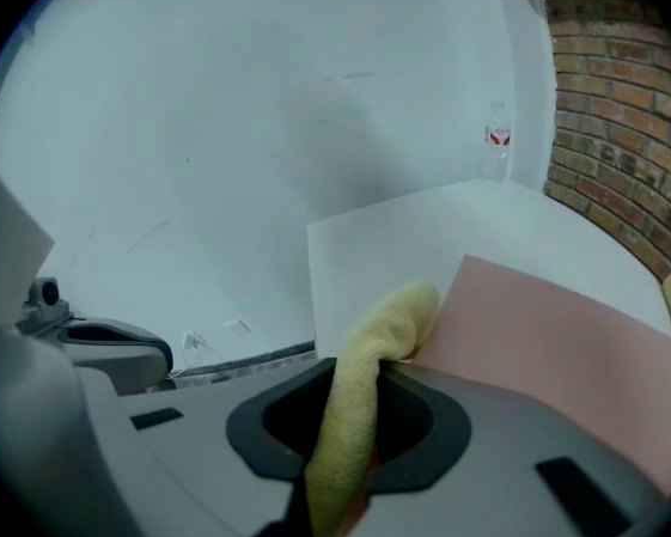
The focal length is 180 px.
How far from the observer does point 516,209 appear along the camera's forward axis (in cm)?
26.5

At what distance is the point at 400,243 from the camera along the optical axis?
28.7 cm

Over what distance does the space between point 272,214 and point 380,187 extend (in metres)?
0.32

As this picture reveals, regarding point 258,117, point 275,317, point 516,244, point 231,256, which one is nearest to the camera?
point 516,244

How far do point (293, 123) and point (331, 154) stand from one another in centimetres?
12.2

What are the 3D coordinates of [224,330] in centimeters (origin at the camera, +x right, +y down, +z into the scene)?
(-53.5, 29.4, 77.9)

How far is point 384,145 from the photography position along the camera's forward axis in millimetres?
420

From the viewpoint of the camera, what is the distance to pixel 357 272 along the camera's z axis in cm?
26.5

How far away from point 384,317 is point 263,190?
485mm

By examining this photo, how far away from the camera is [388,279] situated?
0.780 ft

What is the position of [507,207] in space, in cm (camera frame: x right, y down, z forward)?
(36.0, -13.2, 27.7)

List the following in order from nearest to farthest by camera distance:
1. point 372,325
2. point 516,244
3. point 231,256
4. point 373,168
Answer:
point 372,325
point 516,244
point 373,168
point 231,256

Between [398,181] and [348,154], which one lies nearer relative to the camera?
[348,154]

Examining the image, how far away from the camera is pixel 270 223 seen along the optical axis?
515 millimetres

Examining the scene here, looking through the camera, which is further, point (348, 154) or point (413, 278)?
point (348, 154)

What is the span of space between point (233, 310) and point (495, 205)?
0.93 meters

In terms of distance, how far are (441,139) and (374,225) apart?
37.4 cm

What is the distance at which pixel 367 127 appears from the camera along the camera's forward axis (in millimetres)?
390

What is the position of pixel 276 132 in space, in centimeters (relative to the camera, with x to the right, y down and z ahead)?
(-14.7, -33.0, 37.5)

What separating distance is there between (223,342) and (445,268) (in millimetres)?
1034

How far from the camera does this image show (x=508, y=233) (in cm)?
22.8

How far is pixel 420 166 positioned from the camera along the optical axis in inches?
18.06

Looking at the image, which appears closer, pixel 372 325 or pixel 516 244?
pixel 372 325
